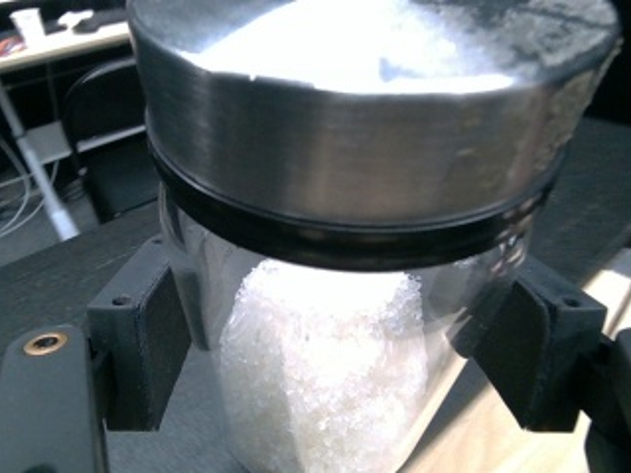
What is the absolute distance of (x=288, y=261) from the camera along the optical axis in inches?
2.08

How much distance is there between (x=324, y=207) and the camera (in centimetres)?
4.7

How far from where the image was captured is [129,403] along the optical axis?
7.5cm

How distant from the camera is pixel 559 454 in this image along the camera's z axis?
33.6cm

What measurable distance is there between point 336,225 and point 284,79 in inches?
0.65

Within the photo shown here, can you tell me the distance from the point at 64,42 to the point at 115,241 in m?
1.37

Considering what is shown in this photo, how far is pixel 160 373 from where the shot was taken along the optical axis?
7.9 cm

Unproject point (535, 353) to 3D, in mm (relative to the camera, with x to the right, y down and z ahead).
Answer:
(39, 21, 79)

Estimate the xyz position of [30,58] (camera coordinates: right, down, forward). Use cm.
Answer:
(-89.5, -56.1, 128.0)

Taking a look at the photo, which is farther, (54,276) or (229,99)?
(54,276)

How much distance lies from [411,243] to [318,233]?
11mm

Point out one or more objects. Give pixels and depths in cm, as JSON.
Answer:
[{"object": "metal lid", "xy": [363, 99], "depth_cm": 4.0}]

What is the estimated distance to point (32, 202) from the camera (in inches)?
73.23

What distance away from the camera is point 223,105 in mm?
43

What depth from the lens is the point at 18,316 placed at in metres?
0.28

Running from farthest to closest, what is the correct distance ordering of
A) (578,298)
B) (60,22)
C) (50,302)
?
1. (60,22)
2. (50,302)
3. (578,298)

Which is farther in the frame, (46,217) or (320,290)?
(46,217)

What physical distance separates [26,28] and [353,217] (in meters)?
1.75
